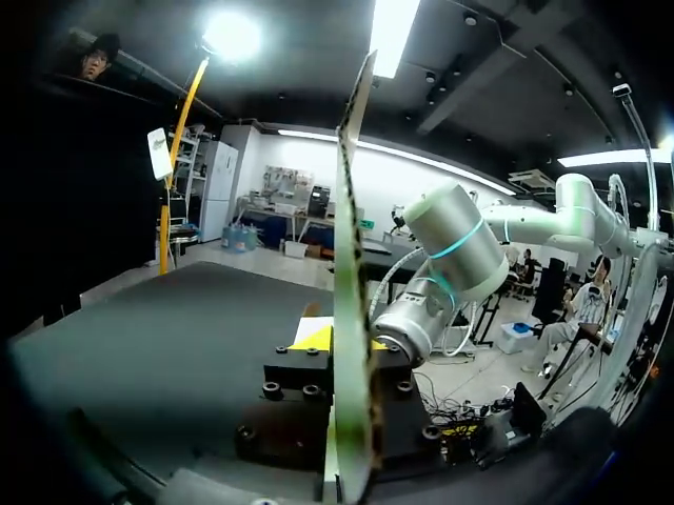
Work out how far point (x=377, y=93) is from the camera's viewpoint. 329.2 centimetres
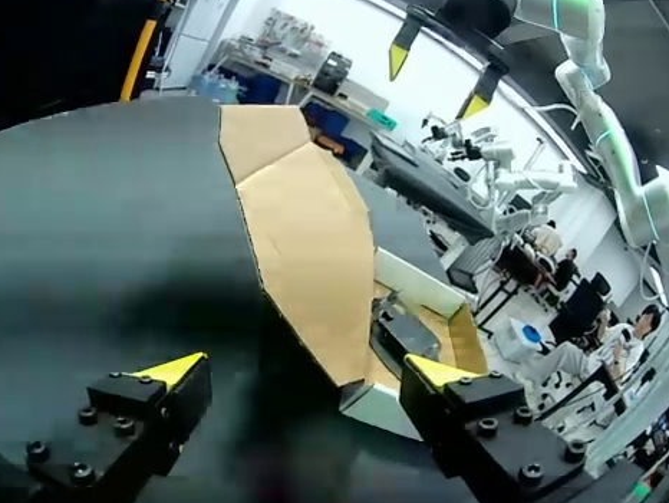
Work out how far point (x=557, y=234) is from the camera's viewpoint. 413.5 centimetres
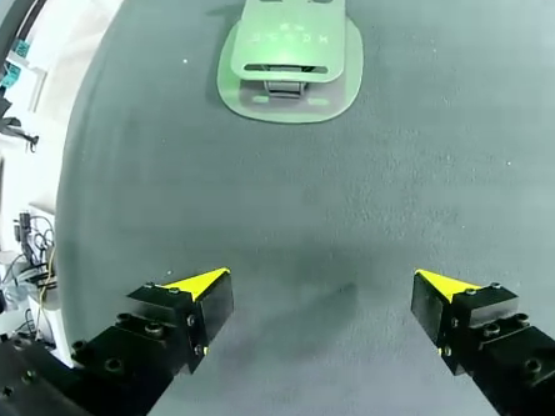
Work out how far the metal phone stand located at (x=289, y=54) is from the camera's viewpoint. 11.4 centimetres
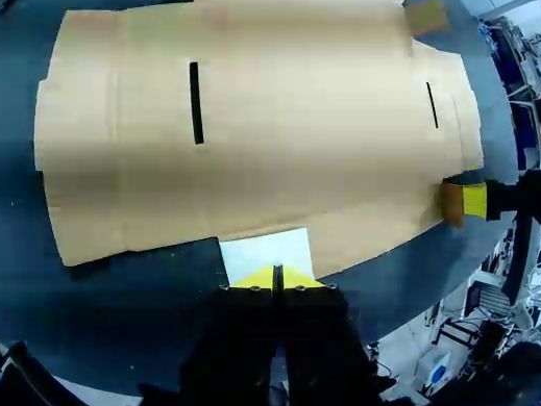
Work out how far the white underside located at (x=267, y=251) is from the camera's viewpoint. 11.1 centimetres
